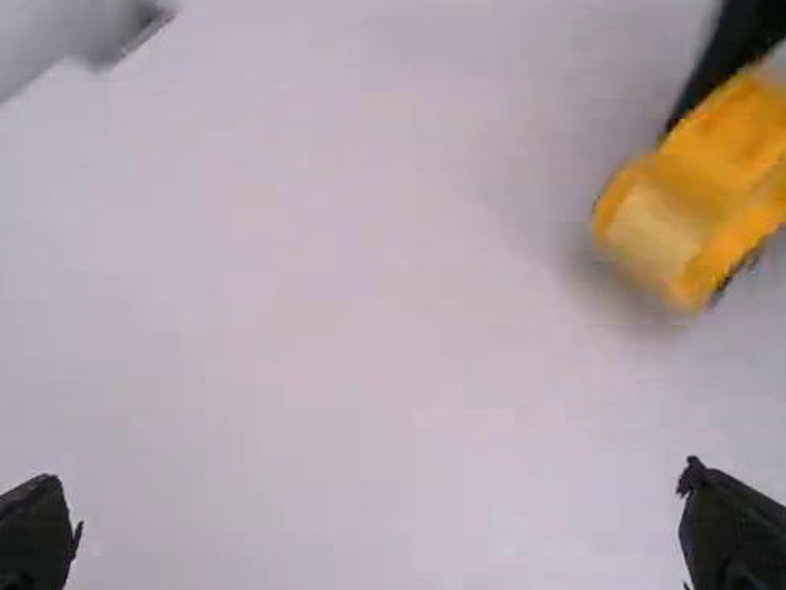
**Determine how far the end effector tips are from the studded yellow block located at [690, 209]. In millimeters, please.**
179

